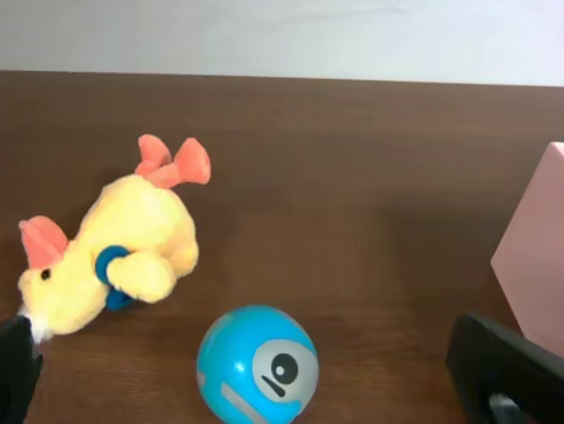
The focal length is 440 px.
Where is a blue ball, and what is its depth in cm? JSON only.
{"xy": [255, 368], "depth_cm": 18.6}
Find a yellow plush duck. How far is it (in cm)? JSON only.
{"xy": [126, 258], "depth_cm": 24.3}
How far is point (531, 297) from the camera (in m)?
0.259
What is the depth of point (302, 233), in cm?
34.0
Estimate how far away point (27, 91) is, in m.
0.551
